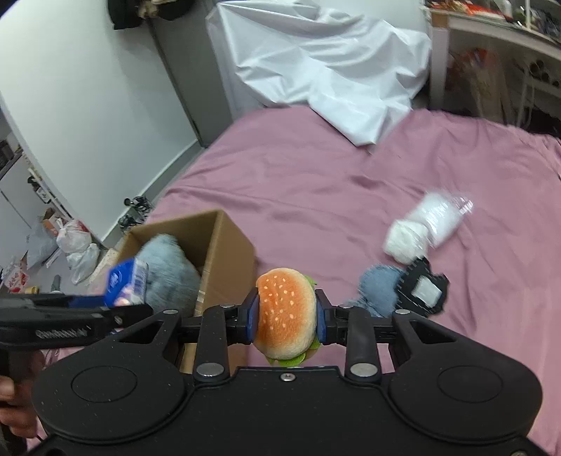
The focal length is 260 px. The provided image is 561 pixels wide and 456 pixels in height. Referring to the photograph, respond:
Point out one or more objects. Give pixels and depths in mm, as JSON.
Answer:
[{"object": "burger plush", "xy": [286, 312], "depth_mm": 123}, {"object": "pink bedsheet", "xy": [298, 182], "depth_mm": 421}]

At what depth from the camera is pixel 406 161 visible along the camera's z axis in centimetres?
38.8

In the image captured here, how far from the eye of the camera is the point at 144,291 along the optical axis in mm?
207

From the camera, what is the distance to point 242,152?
1.738 feet

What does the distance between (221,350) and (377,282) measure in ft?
0.709

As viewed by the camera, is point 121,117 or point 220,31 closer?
point 220,31

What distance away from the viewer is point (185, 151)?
1.588m

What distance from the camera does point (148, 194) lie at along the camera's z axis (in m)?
1.394

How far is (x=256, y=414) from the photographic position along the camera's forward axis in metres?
0.043

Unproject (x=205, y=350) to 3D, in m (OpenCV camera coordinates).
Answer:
(-0.023, 0.033, 0.064)

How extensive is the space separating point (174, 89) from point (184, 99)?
99 millimetres

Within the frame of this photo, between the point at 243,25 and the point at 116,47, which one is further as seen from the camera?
the point at 116,47

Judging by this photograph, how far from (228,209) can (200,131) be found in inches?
56.95

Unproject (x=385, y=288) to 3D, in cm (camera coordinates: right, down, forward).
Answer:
(9.7, 5.6, 24.4)

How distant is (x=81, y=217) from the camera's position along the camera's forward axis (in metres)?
1.070

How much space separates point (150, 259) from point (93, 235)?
50.49 inches

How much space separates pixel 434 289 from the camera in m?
0.220

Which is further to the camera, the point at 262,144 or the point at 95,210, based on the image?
the point at 95,210
